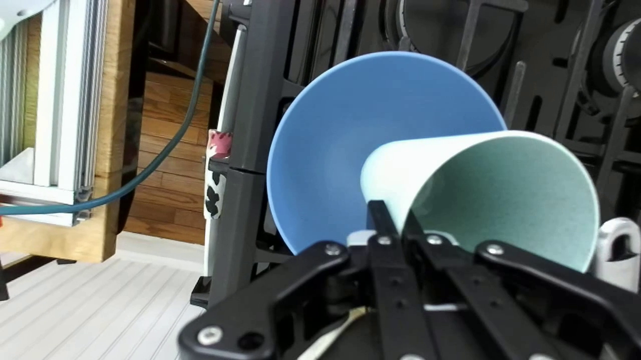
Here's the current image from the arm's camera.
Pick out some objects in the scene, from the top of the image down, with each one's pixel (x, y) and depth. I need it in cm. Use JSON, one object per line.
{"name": "cow print towel", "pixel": [219, 145], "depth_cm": 45.9}
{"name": "blue bowl", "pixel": [320, 148], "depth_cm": 30.0}

